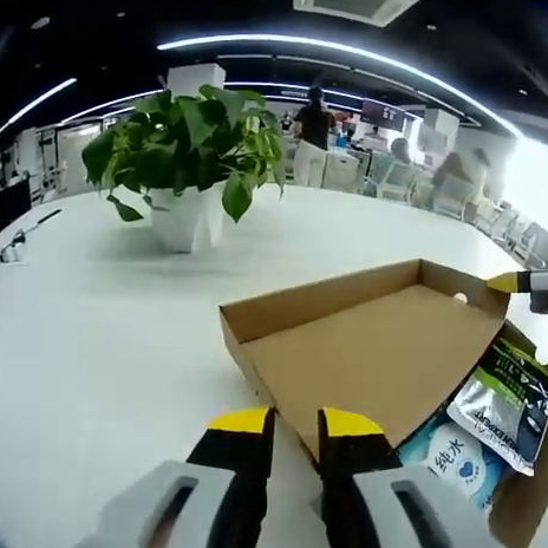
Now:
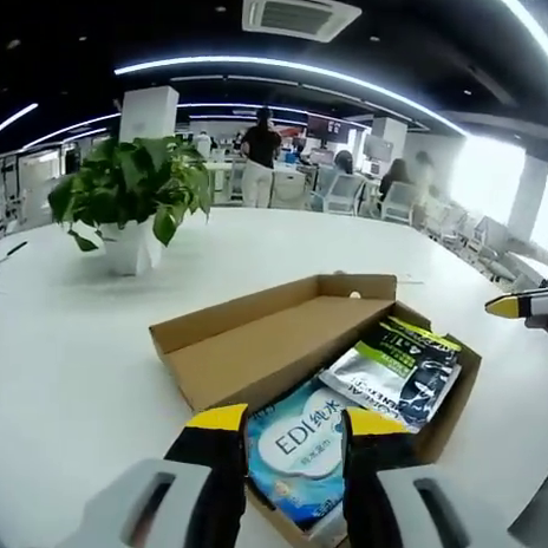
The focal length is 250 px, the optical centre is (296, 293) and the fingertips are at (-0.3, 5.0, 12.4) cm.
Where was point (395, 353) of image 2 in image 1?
[509, 383]
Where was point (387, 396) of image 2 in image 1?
[507, 434]
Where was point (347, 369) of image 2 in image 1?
[471, 401]
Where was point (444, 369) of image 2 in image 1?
[547, 402]
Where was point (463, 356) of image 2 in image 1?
out of view
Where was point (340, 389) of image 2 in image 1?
[467, 426]
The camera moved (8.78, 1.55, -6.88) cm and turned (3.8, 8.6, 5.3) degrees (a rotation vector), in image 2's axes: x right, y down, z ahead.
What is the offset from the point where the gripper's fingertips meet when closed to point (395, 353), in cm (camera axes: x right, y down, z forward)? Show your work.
Same point in image 1: (509, 383)
Lens distortion: too large to triangulate
Depth ≈ 27.2 cm
Right of the camera ≈ 11.6 cm
Down from the camera ≈ 7.1 cm
From the fingertips = (right, down, depth) - fingertips = (11.6, 7.1, 27.2) - (-0.3, 5.0, 12.4) = (11.9, 2.1, 14.8) cm
Between the fingers? no
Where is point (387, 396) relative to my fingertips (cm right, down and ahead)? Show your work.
Same point in image 1: (507, 434)
Lens distortion: too large to triangulate
Depth ≈ 22.3 cm
Right of the camera ≈ 9.0 cm
Down from the camera ≈ 10.3 cm
From the fingertips = (right, down, depth) - fingertips = (9.0, 10.3, 22.3) - (-0.3, 5.0, 12.4) = (9.3, 5.3, 9.9) cm
Between the fingers? no
